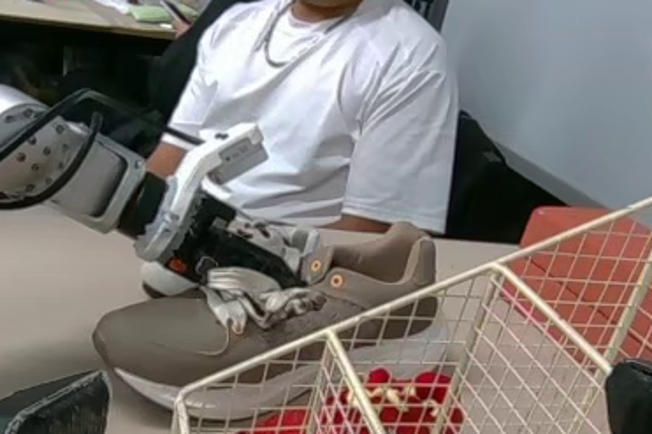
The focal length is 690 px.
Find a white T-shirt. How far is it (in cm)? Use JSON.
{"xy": [359, 115], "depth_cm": 90.5}
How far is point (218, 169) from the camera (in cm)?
47.1
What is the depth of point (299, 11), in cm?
92.7
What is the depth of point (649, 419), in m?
0.091
